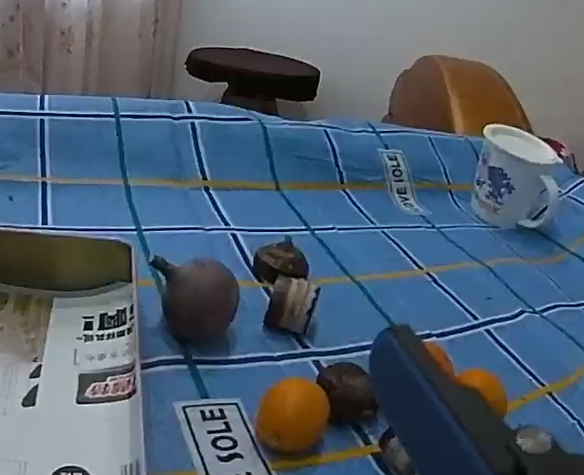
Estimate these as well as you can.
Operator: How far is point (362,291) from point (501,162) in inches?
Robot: 10.5
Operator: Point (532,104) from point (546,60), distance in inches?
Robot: 9.9
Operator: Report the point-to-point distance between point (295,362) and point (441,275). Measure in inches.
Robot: 7.5
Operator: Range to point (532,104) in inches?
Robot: 100.5
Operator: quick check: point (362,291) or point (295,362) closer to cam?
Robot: point (295,362)
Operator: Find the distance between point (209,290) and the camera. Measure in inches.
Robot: 11.7
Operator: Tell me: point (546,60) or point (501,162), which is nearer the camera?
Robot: point (501,162)
